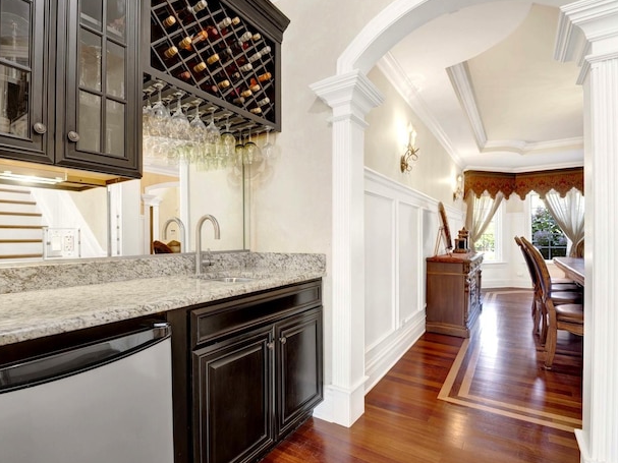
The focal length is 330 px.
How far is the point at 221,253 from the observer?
235 cm

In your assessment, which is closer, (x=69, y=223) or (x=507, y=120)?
(x=69, y=223)

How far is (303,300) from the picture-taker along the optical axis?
1989 millimetres

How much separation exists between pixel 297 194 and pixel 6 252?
1.54 meters

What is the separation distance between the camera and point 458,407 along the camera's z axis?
89.2 inches

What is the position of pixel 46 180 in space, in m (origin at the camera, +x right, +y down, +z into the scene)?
(-1.24, -0.24, 1.57)

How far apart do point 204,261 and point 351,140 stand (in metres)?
1.23

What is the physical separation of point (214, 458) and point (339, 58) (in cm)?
227

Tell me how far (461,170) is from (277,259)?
598 cm

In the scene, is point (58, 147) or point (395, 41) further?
point (395, 41)

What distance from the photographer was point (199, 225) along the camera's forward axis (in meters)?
2.04

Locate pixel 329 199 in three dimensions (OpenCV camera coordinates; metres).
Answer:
(0.13, -0.21, 2.15)

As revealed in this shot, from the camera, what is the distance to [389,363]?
2.99 meters

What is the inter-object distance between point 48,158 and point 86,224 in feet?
1.57

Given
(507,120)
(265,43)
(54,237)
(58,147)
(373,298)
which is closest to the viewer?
(58,147)

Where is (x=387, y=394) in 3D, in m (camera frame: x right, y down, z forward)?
(0.59, 1.23, 2.49)

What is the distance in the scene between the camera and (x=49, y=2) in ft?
4.24

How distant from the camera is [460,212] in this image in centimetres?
683

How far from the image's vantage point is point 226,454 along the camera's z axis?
1461mm

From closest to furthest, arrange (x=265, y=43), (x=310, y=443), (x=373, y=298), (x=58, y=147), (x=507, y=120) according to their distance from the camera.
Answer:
(x=58, y=147) < (x=310, y=443) < (x=265, y=43) < (x=373, y=298) < (x=507, y=120)

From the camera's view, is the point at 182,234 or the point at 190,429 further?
the point at 182,234

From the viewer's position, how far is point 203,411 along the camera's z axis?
137 cm

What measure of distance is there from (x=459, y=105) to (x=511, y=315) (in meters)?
3.19
